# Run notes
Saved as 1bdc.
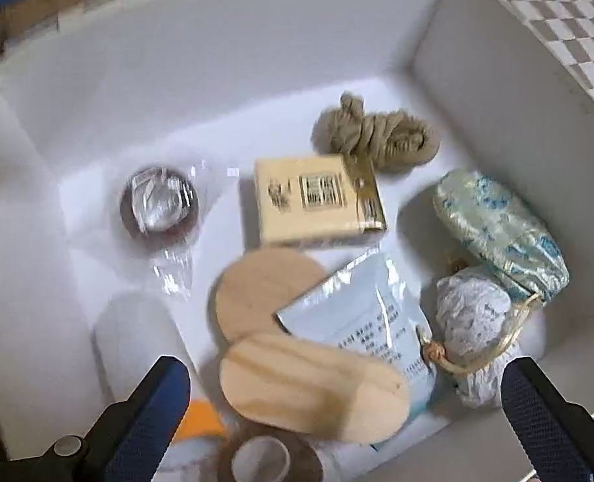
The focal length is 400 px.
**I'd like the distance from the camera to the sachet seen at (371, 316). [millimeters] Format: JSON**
{"estimate_mm": 207}

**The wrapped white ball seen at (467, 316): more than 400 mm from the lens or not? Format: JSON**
{"estimate": false}

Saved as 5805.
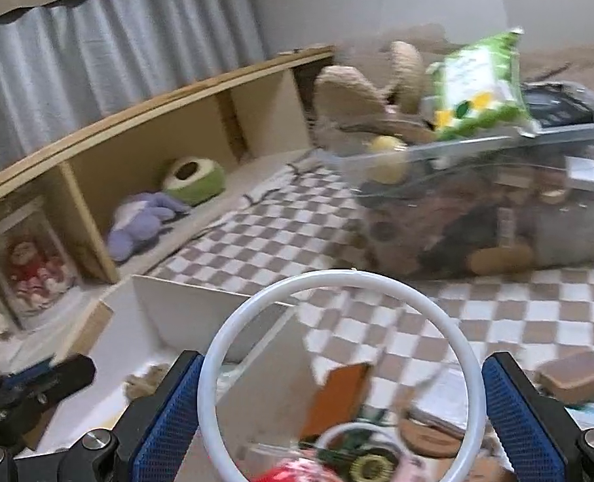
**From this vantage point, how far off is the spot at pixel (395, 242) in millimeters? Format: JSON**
{"estimate_mm": 537}

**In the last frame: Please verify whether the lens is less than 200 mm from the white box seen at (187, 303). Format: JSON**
{"estimate": false}

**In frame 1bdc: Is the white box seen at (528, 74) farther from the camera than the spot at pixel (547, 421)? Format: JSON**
{"estimate": true}

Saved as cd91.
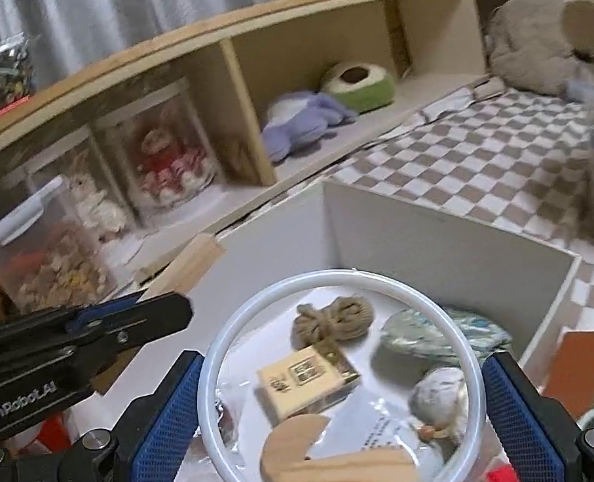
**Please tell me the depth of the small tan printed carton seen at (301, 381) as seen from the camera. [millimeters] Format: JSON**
{"estimate_mm": 313}

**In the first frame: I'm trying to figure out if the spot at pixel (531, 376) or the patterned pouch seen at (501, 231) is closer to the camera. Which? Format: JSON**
{"estimate": "spot at pixel (531, 376)"}

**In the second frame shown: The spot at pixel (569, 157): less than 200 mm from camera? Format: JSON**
{"estimate": false}

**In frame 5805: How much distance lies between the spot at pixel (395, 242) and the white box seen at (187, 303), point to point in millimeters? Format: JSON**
{"estimate_mm": 283}

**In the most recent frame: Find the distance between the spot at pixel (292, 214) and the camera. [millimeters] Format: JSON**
{"estimate_mm": 398}

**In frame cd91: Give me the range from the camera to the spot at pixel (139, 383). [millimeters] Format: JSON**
{"estimate_mm": 335}

